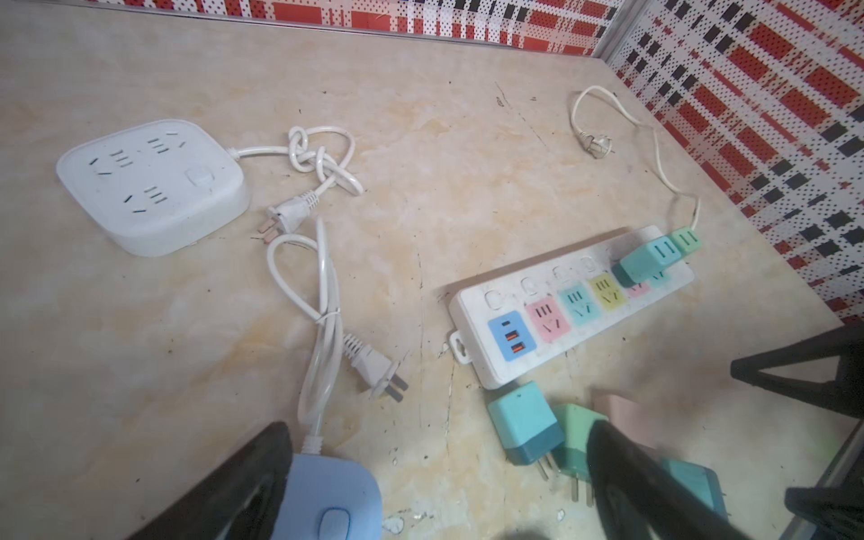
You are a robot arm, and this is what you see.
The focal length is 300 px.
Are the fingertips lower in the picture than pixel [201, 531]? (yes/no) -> No.
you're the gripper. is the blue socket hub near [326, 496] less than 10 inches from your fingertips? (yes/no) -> yes
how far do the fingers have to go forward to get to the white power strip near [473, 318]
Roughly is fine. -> Close to 6 inches.
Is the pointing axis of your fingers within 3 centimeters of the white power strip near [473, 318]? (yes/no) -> no
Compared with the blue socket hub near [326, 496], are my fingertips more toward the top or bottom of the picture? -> The fingertips are closer to the top edge than the blue socket hub near [326, 496].
